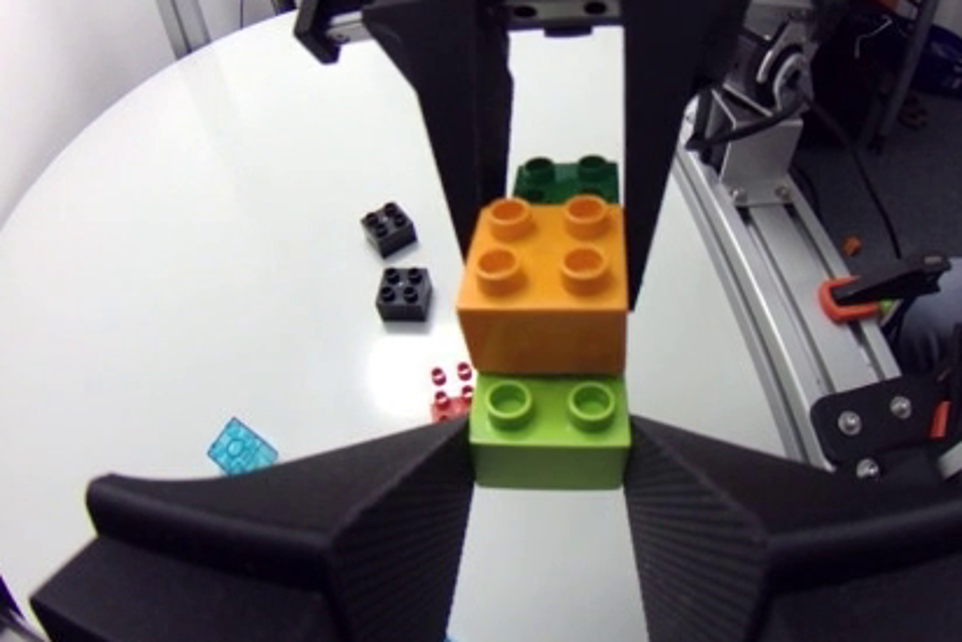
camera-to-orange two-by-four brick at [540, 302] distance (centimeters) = 9.7
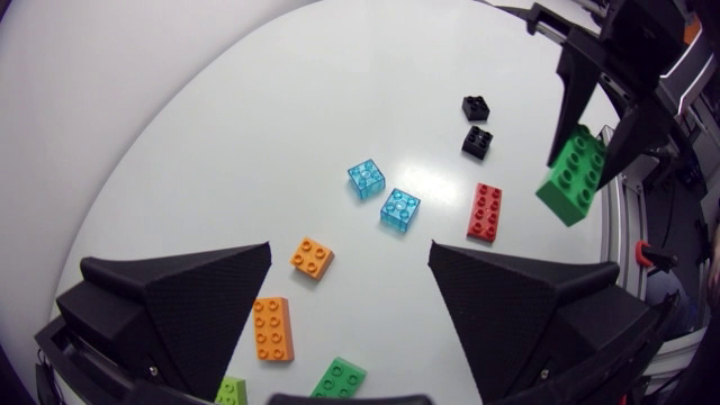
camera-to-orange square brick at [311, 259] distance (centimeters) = 23.7
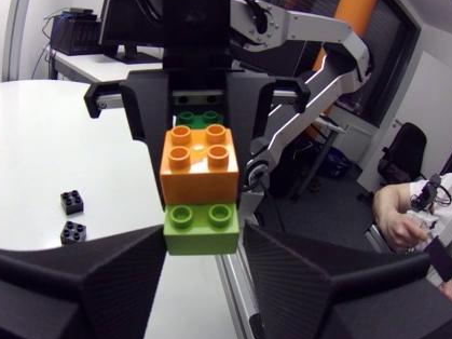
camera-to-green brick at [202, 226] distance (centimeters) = 9.1
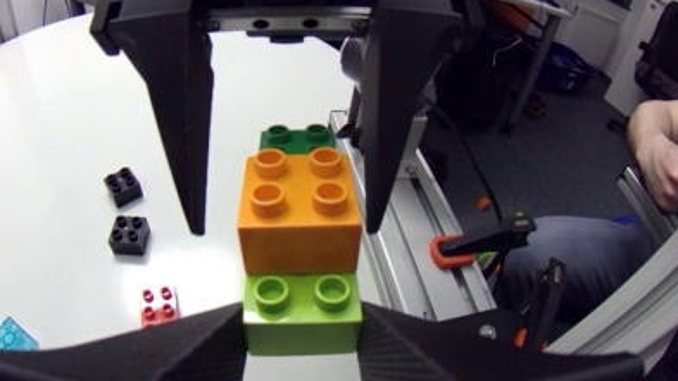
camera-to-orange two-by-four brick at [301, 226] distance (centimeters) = 10.3
